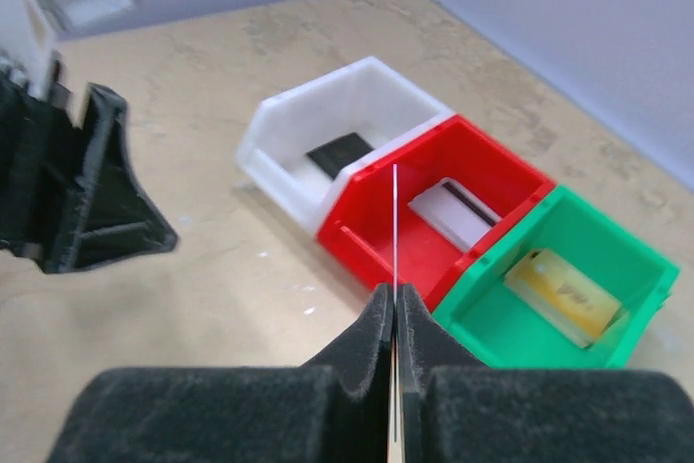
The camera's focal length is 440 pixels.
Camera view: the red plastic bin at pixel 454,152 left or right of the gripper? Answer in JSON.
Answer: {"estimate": "right"}
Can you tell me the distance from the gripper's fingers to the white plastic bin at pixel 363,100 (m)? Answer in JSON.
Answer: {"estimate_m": 0.375}
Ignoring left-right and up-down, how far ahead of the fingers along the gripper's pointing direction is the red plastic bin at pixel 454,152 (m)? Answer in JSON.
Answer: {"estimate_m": 0.267}
